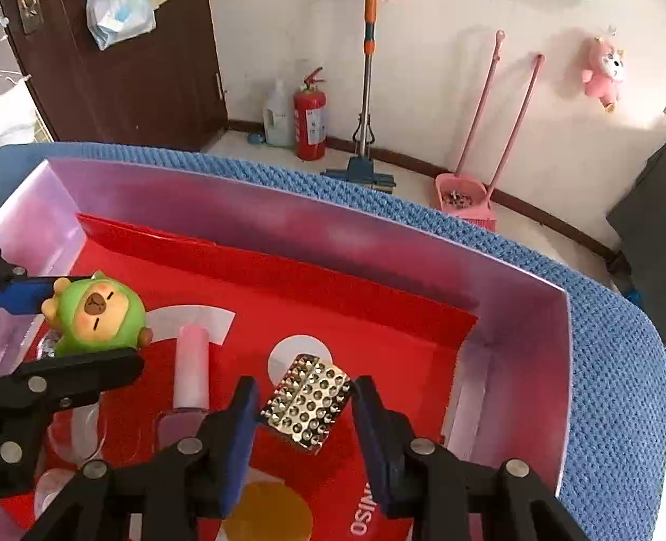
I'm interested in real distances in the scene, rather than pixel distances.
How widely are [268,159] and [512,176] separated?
1.016 m

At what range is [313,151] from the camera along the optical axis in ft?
4.233

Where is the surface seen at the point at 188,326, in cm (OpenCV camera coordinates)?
(-7.2, 2.7, 15.1)

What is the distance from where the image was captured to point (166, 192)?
0.150 m

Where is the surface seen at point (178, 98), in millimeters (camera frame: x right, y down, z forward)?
(-570, -680, 1033)

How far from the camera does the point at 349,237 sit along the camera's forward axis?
138mm

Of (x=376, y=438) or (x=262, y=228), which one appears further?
(x=262, y=228)

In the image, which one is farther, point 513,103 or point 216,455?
point 513,103

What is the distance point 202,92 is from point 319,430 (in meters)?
1.433

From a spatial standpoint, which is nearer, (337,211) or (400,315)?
(337,211)

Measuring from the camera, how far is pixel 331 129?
4.306 feet

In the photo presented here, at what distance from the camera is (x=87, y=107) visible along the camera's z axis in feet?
2.128

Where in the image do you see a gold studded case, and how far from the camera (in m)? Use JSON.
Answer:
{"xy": [306, 410], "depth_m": 0.103}

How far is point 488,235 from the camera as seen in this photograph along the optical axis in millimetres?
222

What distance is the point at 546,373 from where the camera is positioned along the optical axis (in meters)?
0.106

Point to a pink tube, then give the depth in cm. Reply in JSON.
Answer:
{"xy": [192, 365], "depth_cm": 14.0}

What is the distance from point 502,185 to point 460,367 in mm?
1297

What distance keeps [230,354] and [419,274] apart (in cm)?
10.2

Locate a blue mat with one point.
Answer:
(623, 386)

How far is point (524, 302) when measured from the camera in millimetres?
127
